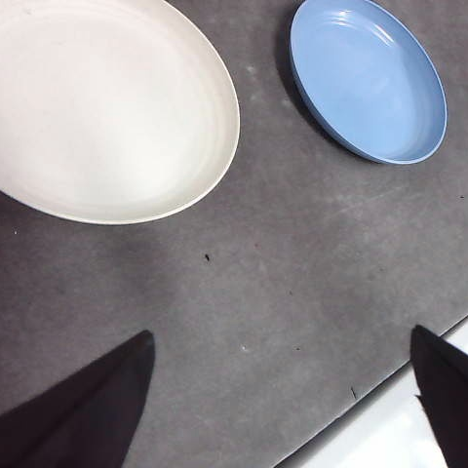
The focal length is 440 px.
Query: Tell me how much farther the gripper must advance to line up with the blue plate @ (x=369, y=83).
Result: Roughly 40.3 cm ahead of the tips.
Query: To line the hand up with the white plate @ (x=104, y=114), how far left or right, and how far up or down?
Result: Slide 13.3 cm left and 3.9 cm up.
Query: What planar nudge makes the fingers point straight at the blue plate @ (x=369, y=83)?
Result: Move 9.1 cm right and 5.6 cm up.
Query: Tool tip moves 9.9 cm along its heading. Still short of the white plate @ (x=104, y=114) afterwards? (yes/no)
Result: Yes
